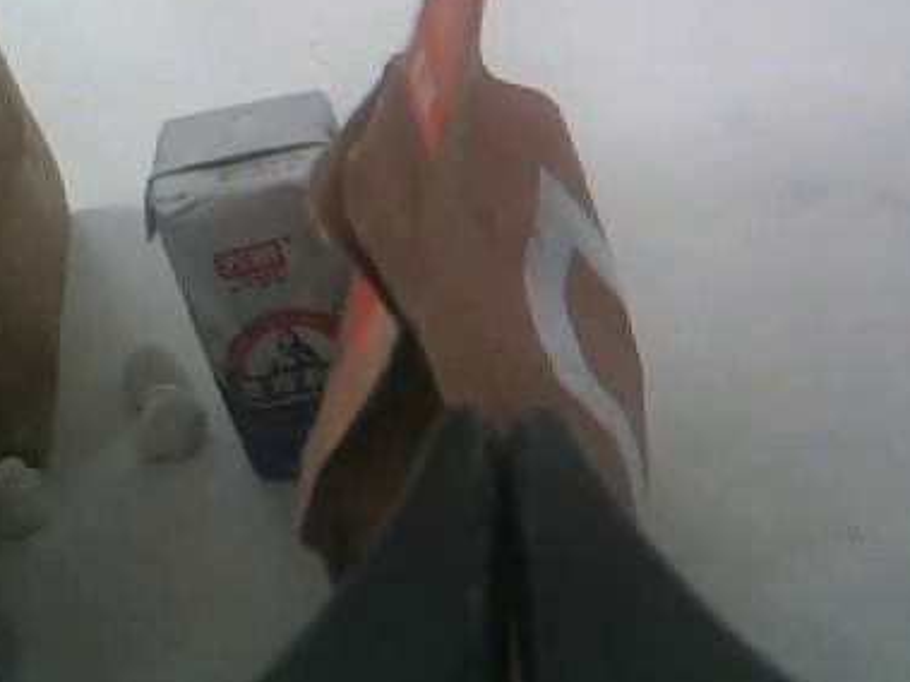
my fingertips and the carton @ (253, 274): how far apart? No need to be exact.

The gap is 19 centimeters.

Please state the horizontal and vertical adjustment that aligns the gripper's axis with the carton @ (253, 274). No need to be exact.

You'd move 6 centimeters to the left and 5 centimeters down.

